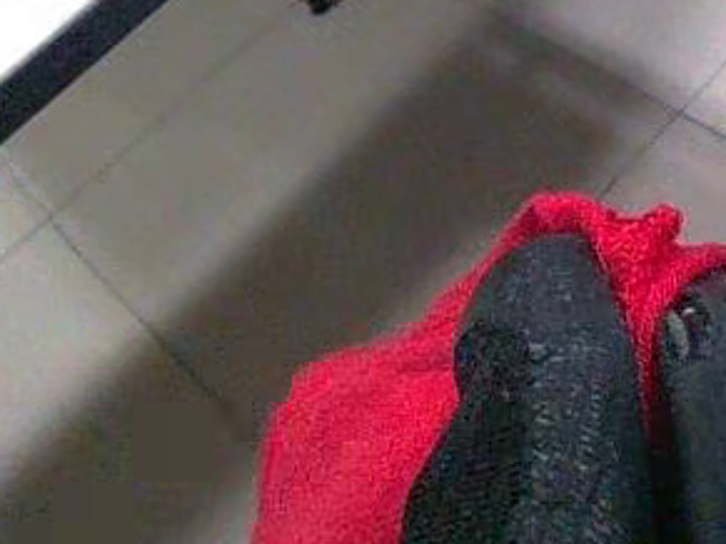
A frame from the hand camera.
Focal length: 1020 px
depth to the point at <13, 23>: 290 mm
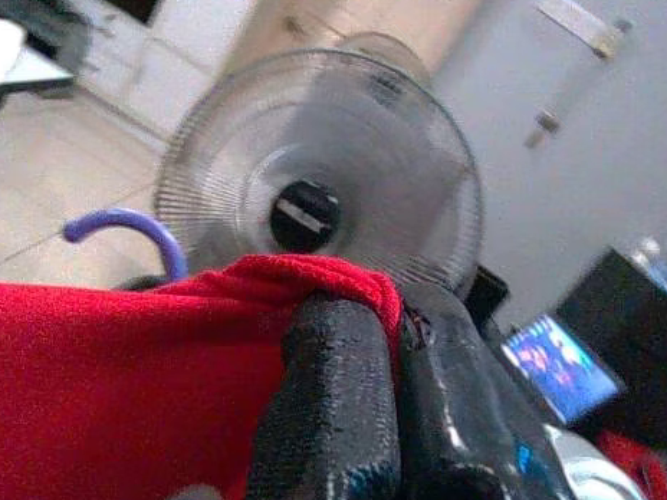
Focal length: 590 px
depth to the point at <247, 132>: 778 mm
